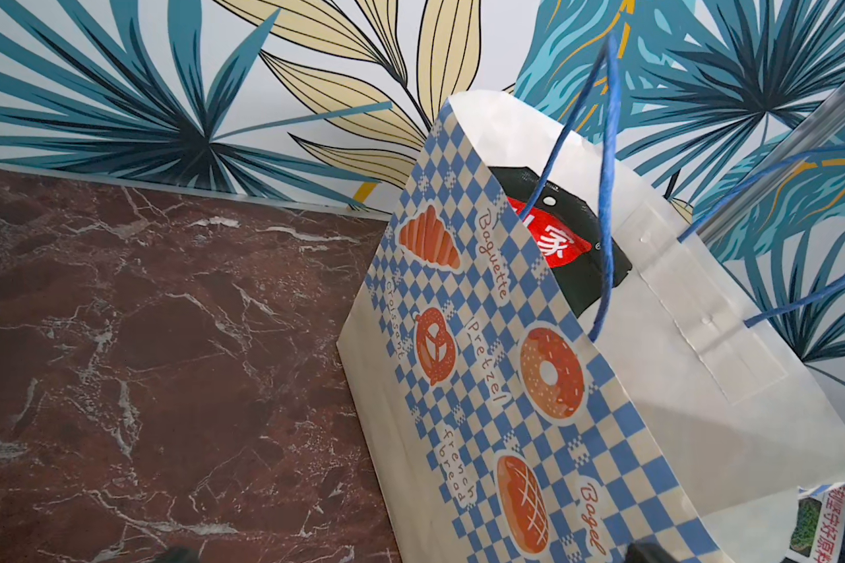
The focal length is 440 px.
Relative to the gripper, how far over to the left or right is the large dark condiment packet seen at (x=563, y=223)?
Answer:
11.8 cm right
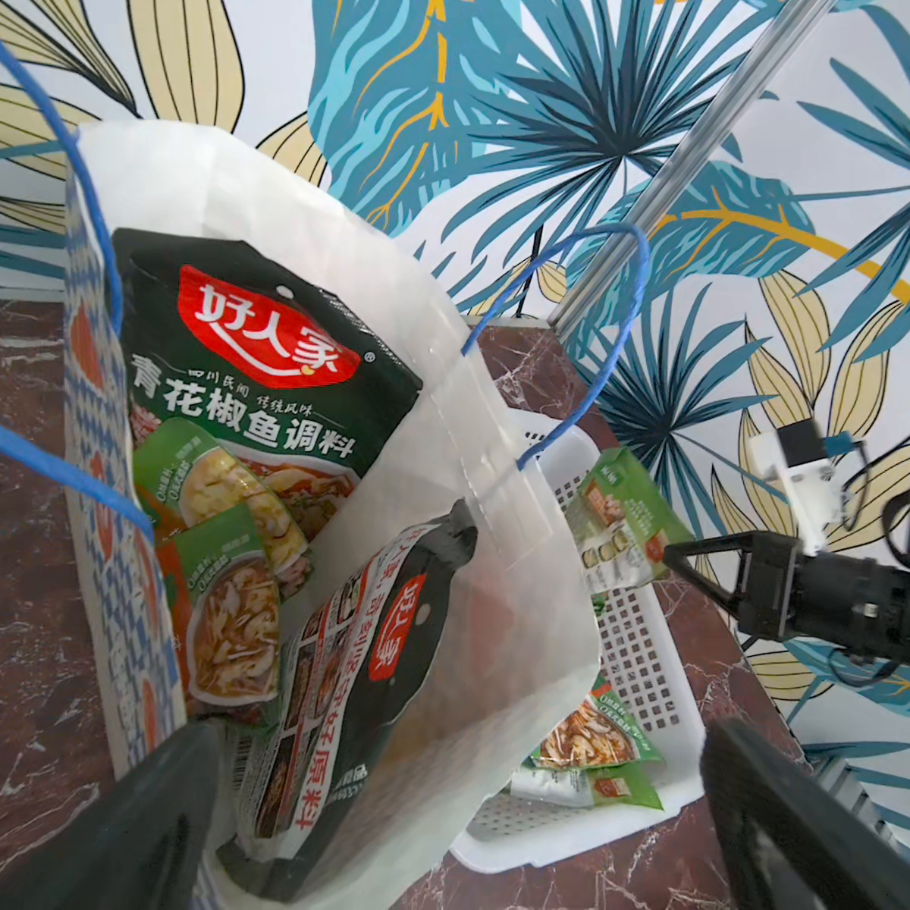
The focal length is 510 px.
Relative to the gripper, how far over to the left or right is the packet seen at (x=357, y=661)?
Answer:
4.7 cm left
